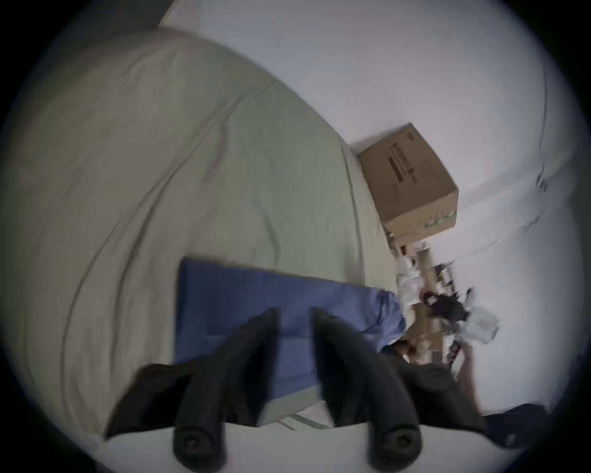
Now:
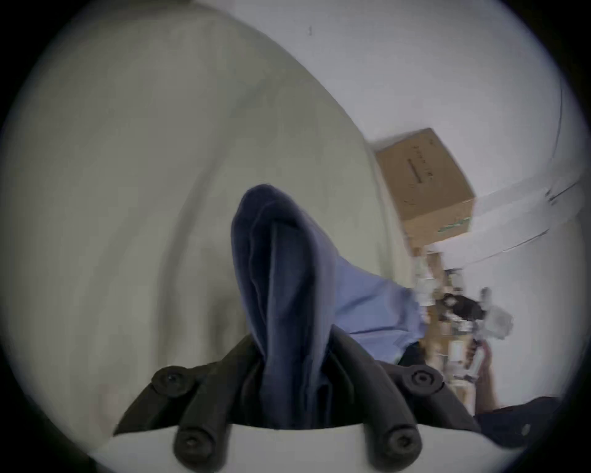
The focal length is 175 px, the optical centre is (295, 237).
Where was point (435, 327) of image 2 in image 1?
[423, 324]
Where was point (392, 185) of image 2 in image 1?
[374, 185]
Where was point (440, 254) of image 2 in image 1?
[428, 250]
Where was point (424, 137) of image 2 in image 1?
[404, 133]
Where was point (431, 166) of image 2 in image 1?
[413, 163]
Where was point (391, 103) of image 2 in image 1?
[371, 102]
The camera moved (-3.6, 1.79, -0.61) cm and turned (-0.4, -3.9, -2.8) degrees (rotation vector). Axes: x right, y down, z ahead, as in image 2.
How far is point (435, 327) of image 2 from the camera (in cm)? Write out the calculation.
Same point in image 1: (423, 324)
Lens distortion: too large to triangulate
Estimated depth: about 97.4 cm
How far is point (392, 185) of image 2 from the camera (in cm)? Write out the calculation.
Same point in image 1: (374, 185)
Lens distortion: too large to triangulate
Estimated depth: about 97.1 cm
